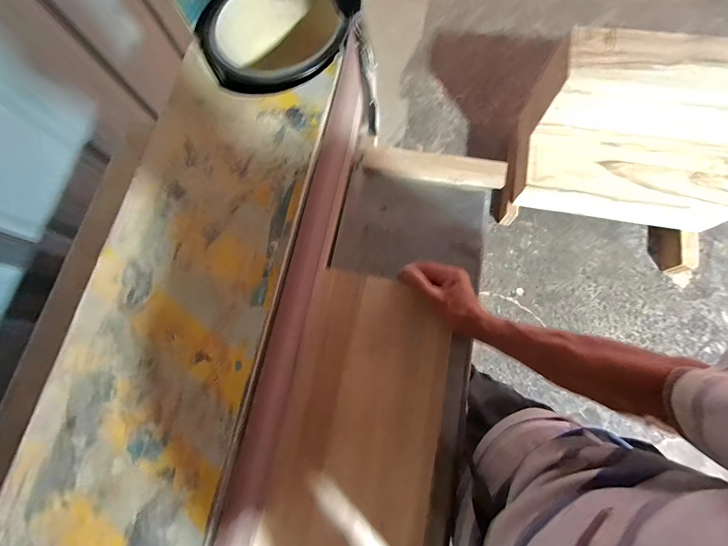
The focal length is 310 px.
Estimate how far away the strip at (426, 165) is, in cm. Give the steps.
Endpoints: (363, 158), (505, 177)
Real size ≈ 25.3 cm
Size in pixels = sqrt((505 - 363)^2 + (177 - 158)^2) = 143 px
Distance from the camera = focal length * real size / size in pixels = 310 * 25.3 / 143 = 54.8 cm
